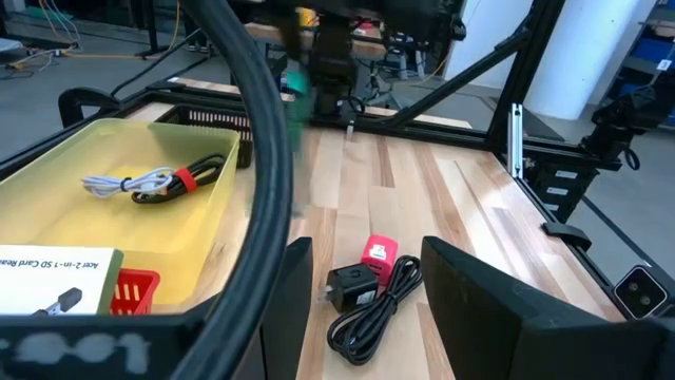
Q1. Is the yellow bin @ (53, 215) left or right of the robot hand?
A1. Relative to the gripper, the yellow bin @ (53, 215) is on the left.

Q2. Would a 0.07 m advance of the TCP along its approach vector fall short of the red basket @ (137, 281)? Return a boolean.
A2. true

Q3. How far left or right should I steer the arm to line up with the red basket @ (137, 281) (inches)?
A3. Relative to the jaws, the side-to-side position of the red basket @ (137, 281) is 6.3 in left.

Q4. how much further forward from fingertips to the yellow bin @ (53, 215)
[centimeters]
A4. Looking down the gripper's axis, the fingertips are behind the yellow bin @ (53, 215) by 23.7 cm.

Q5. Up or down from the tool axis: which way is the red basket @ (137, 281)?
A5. To aim directly at the red basket @ (137, 281), the end effector must shift, in its own frame, down.

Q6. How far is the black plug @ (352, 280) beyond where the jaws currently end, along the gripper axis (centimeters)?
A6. In the pointing direction, the distance still to close between the jaws and the black plug @ (352, 280) is 17.0 cm.

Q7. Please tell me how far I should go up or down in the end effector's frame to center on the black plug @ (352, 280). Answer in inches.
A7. In the gripper's frame, the vertical correction needed to align with the black plug @ (352, 280) is 5.0 in down.

